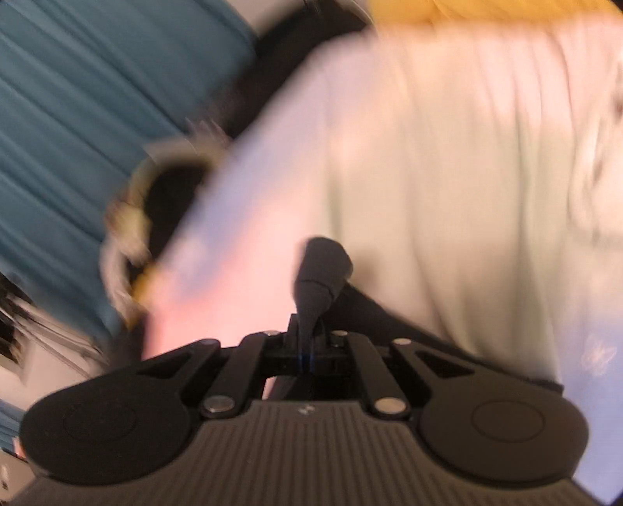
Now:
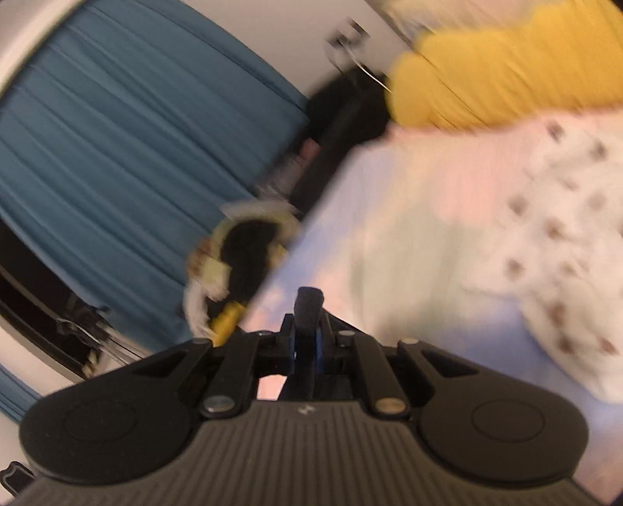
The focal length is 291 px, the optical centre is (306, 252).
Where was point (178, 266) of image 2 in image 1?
[94, 218]
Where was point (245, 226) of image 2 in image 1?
[167, 165]
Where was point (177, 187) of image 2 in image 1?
[97, 125]
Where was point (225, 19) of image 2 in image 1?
out of view
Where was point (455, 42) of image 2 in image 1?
out of view
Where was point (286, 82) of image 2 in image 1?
[234, 11]
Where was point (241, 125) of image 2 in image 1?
[177, 54]
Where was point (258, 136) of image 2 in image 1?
[194, 67]
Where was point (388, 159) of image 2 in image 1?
[368, 50]
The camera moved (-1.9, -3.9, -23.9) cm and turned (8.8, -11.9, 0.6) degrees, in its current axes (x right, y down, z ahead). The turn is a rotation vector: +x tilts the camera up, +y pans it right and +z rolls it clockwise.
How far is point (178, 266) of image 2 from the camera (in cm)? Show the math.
In image 1: (94, 218)
Lens distortion: too large to triangulate
Estimated depth ~ 153.7 cm
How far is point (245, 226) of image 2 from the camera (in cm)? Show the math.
In image 1: (167, 165)
Lens distortion: too large to triangulate
Estimated depth ~ 125.6 cm
